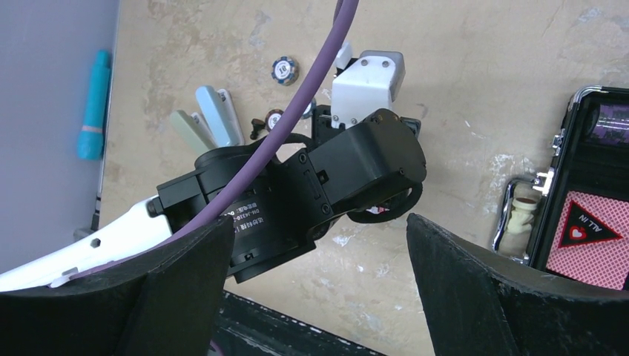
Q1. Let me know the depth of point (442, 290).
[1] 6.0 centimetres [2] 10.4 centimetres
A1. 2

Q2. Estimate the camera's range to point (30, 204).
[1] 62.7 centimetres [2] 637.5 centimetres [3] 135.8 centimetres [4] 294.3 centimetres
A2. 1

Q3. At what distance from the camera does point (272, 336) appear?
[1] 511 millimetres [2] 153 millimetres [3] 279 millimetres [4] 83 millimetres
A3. 1

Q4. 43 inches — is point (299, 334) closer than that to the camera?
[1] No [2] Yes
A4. 2

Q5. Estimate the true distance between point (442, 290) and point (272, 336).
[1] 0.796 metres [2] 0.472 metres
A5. 2

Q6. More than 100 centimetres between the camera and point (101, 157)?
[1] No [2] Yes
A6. 1

